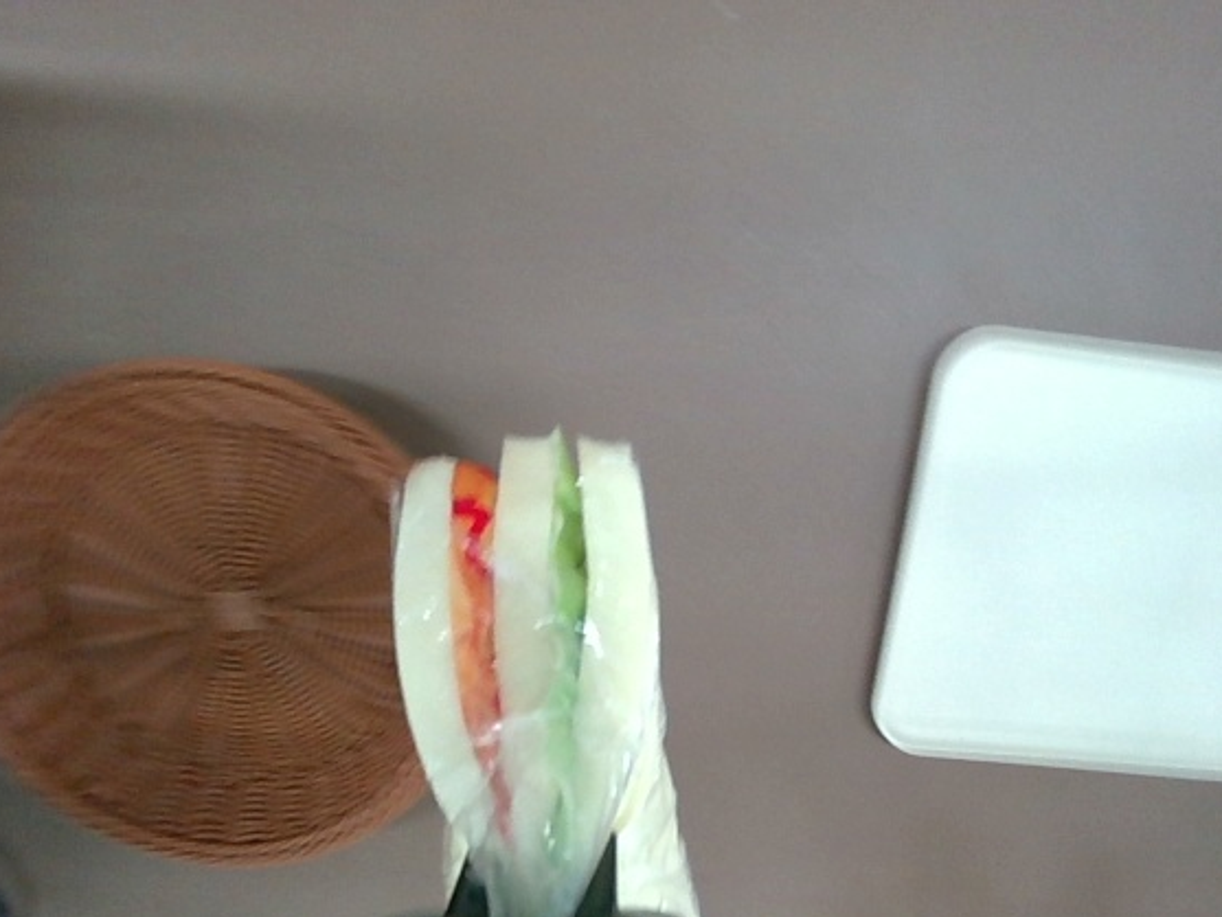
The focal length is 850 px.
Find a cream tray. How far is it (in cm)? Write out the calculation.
Position in the image: (1137, 562)
Edges: (1111, 770), (1148, 348)
Size in pixels = √((1148 - 1111)² + (770 - 348)²) = 424 px
Physical size ≈ 27.2 cm
Depth = focal length × physical size / size in pixels = 850 × 27.2 / 424 = 54.5 cm
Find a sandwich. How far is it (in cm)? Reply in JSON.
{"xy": [525, 657], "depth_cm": 13.8}
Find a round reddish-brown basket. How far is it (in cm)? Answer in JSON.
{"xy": [172, 604], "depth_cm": 49.8}
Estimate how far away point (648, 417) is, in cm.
49.4
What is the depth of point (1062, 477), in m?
0.511
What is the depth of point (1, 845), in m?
0.542
